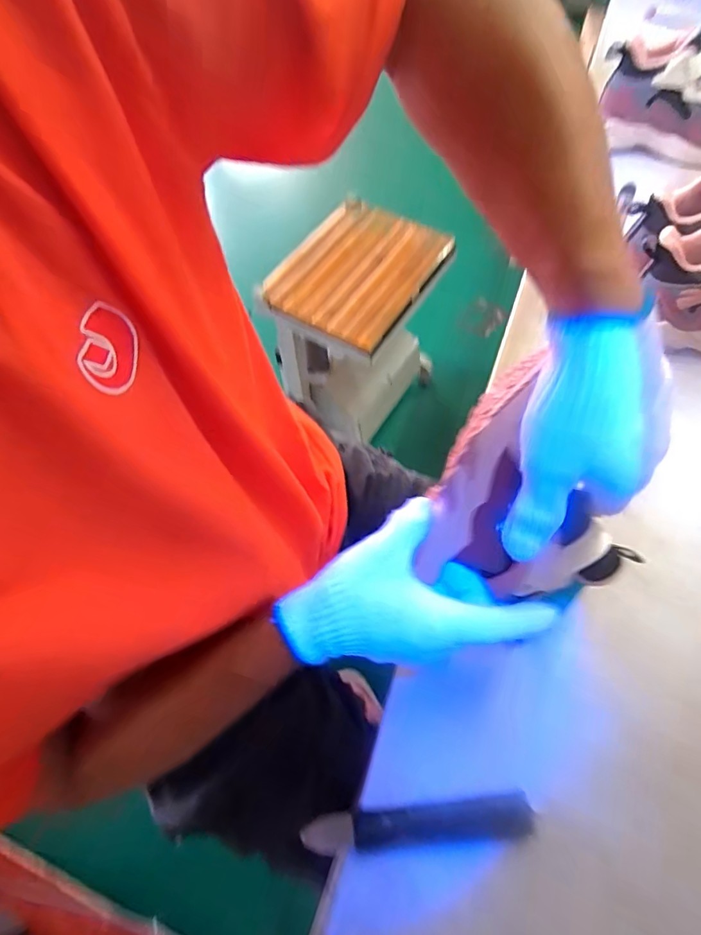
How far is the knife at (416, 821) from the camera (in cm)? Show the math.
Edges: (301, 837), (533, 814)
Real size parallel to the image plane ≈ 17.3 cm
Size in pixels = √((533 - 301)² + (837 - 814)²) = 233 px
Focal length ≈ 490 px
Distance = focal length · real size / size in pixels = 490 · 17.3 / 233 = 36.4 cm
